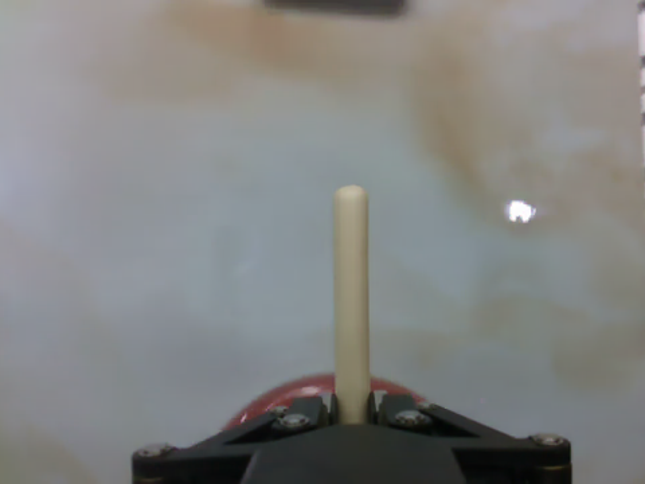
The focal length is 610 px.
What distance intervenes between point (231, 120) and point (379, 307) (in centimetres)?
15.9

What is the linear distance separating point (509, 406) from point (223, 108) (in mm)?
281

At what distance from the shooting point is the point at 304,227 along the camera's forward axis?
0.409 meters

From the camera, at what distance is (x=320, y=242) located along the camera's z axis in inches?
16.11

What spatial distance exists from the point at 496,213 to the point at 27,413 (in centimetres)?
33.4

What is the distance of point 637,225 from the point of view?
1.372 feet

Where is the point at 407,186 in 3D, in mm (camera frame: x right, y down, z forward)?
(58, -38, 412)

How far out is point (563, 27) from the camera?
1.356ft

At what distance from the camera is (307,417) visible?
13.9 cm

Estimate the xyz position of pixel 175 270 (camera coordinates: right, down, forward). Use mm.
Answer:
(-96, 19, 406)

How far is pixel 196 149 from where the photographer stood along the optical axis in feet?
1.333

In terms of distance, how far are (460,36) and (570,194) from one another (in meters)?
0.133

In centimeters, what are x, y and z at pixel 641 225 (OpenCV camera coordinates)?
(22.6, -1.2, 41.8)

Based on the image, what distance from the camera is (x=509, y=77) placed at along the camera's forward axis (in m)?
0.413

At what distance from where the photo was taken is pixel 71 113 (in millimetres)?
404

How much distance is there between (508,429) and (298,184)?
221mm

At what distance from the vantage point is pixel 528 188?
415 millimetres
